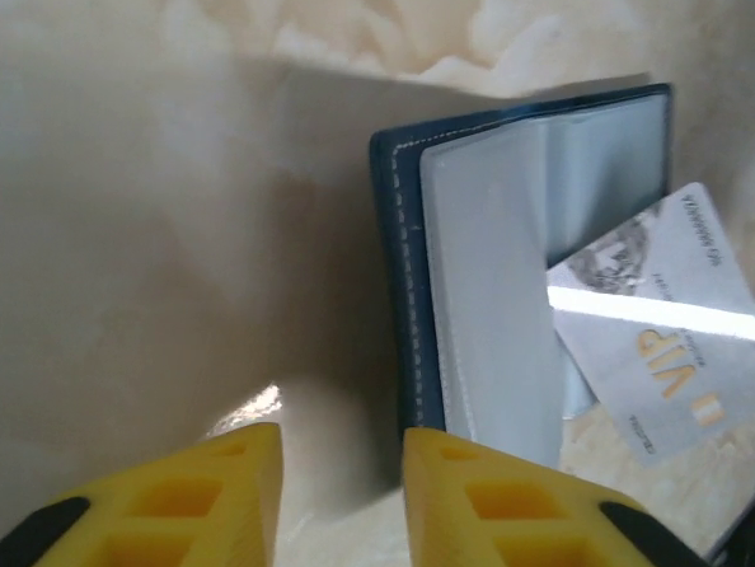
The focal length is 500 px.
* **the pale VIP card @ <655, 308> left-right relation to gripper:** right
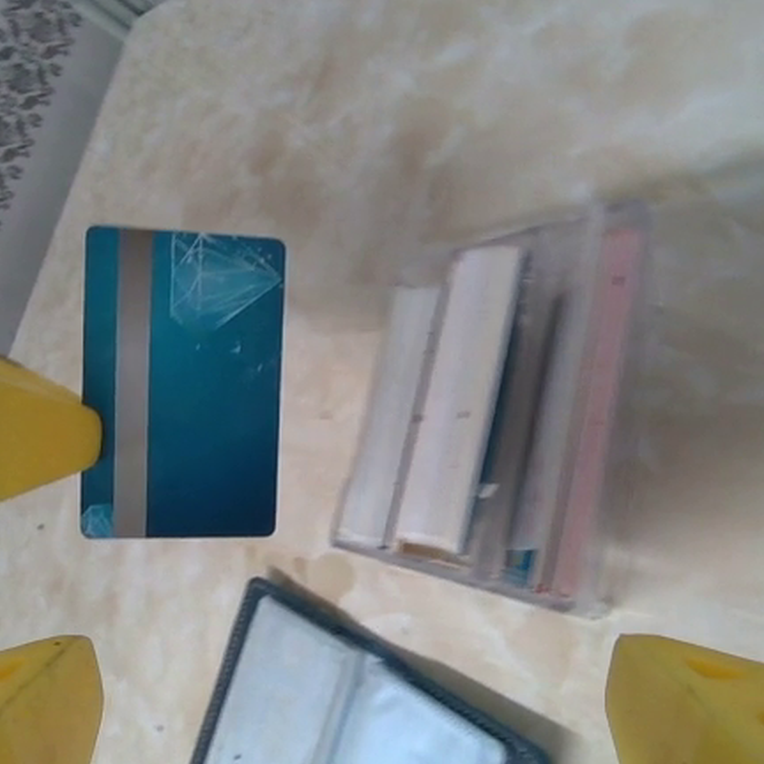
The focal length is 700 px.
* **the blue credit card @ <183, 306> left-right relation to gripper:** left
